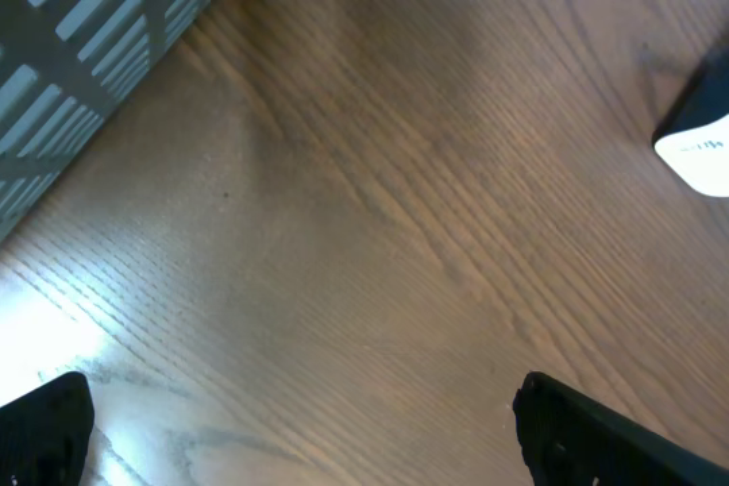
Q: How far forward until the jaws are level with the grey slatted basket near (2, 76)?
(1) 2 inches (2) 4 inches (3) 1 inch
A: (1) 2 inches
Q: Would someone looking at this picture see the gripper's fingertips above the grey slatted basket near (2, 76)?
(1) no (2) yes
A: (1) no
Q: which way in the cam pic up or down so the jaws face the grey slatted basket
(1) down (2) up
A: (2) up
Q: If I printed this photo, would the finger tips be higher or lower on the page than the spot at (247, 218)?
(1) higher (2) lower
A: (2) lower
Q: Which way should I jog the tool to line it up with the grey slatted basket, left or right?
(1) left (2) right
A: (1) left
